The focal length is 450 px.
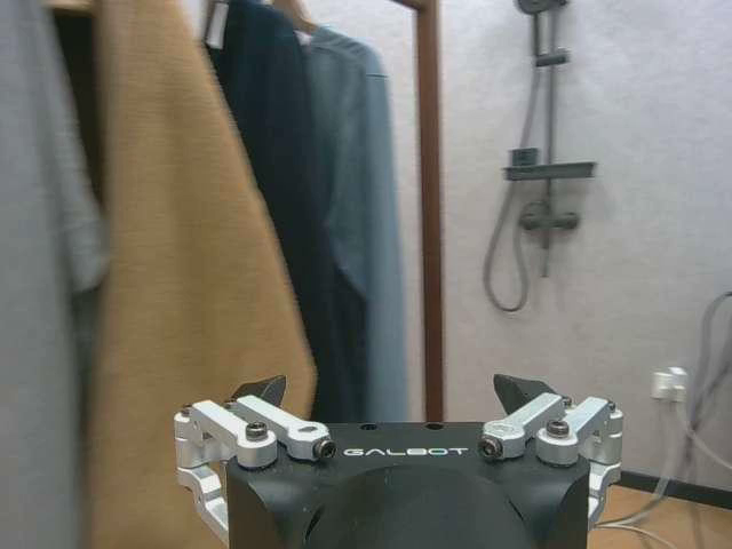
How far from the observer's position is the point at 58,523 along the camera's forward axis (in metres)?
0.280

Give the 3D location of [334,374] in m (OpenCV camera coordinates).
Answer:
(-0.035, 0.097, 0.463)

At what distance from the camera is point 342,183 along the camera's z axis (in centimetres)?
51.7

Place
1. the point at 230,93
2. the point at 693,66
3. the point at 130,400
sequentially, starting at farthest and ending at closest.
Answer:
1. the point at 693,66
2. the point at 230,93
3. the point at 130,400

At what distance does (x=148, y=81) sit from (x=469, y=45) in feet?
5.008

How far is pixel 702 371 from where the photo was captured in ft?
4.646

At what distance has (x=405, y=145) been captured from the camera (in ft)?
5.512

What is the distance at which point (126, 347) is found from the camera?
323 mm

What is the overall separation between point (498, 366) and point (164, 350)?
1.533 metres

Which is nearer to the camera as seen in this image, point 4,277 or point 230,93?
point 4,277

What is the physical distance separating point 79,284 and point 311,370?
0.665 feet

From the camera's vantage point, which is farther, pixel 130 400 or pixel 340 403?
pixel 340 403

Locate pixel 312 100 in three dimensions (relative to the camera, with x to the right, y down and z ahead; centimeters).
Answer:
(-5.8, -18.9, 47.1)

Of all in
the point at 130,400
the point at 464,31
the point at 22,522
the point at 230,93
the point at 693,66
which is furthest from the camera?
the point at 464,31

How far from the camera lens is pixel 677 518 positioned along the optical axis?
1416mm

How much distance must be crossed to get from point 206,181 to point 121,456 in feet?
0.690

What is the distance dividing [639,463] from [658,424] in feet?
0.517

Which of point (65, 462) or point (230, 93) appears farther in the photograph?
point (230, 93)

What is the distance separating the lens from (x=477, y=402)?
1761 millimetres

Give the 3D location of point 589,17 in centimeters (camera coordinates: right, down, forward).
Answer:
(70.3, -83.6, 141.9)

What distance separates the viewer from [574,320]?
1563 millimetres

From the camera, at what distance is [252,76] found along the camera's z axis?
17.08 inches

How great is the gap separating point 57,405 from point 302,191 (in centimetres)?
26.9
